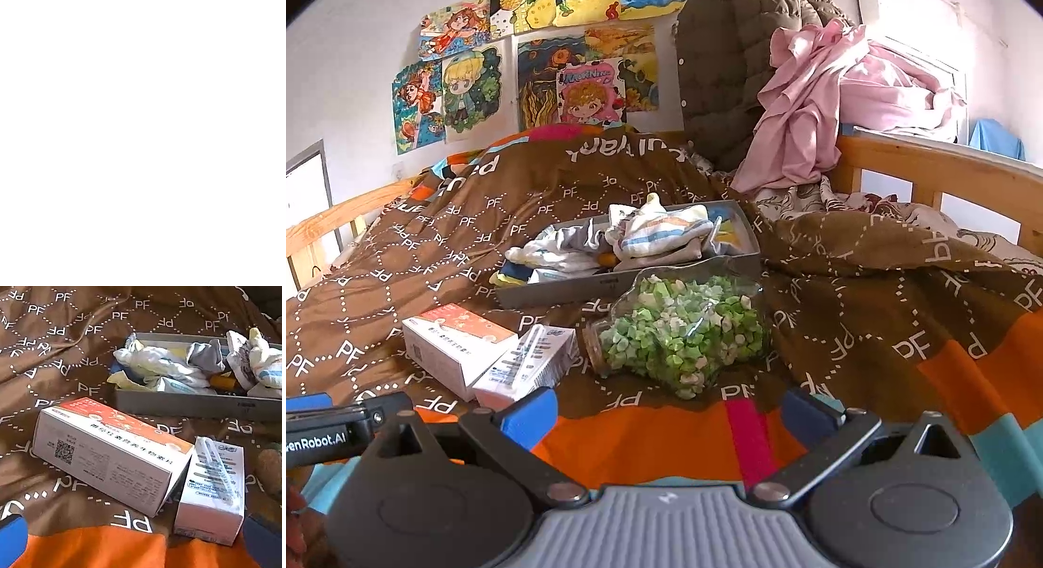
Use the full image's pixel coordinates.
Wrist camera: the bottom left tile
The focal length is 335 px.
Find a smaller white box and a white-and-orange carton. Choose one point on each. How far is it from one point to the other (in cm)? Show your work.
Smaller white box: at (214, 491), depth ≈ 26.8 cm
White-and-orange carton: at (109, 453), depth ≈ 26.7 cm
Gap across the image ≈ 9.1 cm
Depth gap = 26.8 − 26.7 = 0.1 cm
Distance = √(gap across the image² + depth gap²) = √(9.1² + 0.1²) = 9.1 cm
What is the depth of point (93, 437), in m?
0.270
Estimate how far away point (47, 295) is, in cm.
63.4
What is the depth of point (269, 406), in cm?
40.2
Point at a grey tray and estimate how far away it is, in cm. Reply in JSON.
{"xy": [203, 403], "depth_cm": 41.4}
